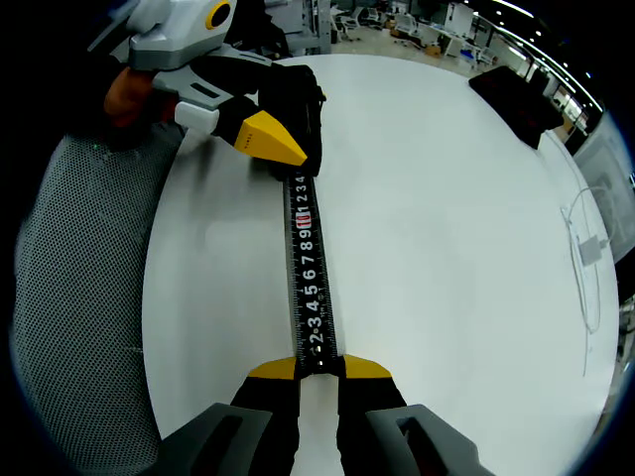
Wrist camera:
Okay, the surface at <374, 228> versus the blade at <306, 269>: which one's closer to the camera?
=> the blade at <306, 269>
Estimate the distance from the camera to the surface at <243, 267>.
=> ~14.5 centimeters
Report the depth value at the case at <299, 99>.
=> ~13.1 centimeters
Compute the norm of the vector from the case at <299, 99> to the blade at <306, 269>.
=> ~12.8 centimeters
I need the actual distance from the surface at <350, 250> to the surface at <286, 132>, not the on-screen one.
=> ~9.5 centimeters
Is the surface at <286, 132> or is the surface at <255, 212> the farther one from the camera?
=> the surface at <255, 212>
